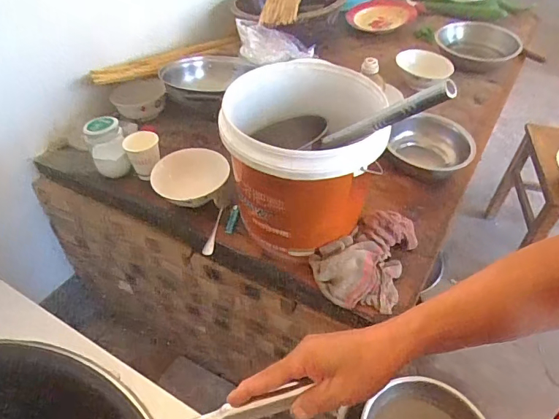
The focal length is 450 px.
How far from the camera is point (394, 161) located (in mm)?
906

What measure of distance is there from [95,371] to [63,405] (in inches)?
2.64

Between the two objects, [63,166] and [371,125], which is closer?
[371,125]

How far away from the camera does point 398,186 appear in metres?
0.916

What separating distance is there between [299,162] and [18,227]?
93.0 centimetres

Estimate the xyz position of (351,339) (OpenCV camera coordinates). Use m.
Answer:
(0.060, 0.109, 0.374)

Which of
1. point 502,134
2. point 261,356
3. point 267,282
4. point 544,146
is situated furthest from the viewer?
point 502,134

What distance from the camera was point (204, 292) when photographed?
1.011 metres

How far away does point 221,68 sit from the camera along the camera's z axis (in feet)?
4.270

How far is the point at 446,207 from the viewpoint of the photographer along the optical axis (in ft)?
3.057

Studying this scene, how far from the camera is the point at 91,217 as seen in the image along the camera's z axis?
1.105 meters

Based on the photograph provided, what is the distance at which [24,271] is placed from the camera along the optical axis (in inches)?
49.76

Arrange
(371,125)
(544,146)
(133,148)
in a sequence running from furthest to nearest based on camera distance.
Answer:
(544,146)
(133,148)
(371,125)

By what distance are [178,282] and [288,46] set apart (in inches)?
27.85

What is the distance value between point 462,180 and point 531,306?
0.624 meters

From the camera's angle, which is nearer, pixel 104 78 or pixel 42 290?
pixel 104 78

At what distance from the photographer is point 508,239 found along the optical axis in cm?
166.8

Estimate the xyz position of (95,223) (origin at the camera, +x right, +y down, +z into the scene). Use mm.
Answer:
(-458, 34, 1111)

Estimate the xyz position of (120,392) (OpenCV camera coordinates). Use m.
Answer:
(-0.201, 0.232, 0.566)

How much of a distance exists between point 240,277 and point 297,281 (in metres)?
0.135

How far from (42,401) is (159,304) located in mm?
582

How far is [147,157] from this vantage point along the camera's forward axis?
3.104 ft

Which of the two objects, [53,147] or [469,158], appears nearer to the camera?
[469,158]
